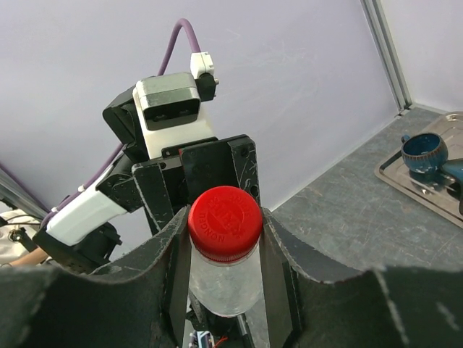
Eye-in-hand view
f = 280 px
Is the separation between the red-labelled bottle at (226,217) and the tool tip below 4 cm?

yes

